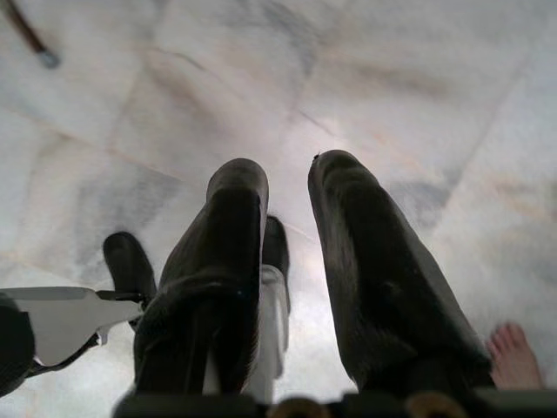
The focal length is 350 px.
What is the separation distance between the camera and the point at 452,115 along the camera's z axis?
0.629 m

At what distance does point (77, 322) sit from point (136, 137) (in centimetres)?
34.7

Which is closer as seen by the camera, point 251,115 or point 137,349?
point 137,349

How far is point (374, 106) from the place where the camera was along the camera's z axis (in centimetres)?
62.8

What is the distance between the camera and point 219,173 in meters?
0.102

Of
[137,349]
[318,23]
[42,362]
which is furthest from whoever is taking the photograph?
[318,23]

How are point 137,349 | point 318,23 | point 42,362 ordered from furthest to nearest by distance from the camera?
1. point 318,23
2. point 42,362
3. point 137,349

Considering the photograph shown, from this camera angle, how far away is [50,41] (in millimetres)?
627

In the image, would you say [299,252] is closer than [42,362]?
No

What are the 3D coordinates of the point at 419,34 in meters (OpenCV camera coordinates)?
(0.252, -0.303, 0.620)

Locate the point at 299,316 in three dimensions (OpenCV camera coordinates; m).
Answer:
(0.042, 0.206, 0.651)

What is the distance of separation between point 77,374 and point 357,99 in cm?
75.1

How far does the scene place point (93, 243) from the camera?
657 millimetres

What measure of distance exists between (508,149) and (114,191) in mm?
722

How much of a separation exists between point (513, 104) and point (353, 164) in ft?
2.273

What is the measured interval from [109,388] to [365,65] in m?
0.789

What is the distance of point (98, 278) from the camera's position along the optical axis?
2.175 ft

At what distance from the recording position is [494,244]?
644 mm

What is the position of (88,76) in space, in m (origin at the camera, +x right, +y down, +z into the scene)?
(-0.340, -0.233, 0.631)

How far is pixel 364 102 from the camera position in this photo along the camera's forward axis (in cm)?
62.8

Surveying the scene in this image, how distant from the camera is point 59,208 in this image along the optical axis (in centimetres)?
65.0

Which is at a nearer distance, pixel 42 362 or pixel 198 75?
pixel 42 362

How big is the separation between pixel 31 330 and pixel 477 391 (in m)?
0.405
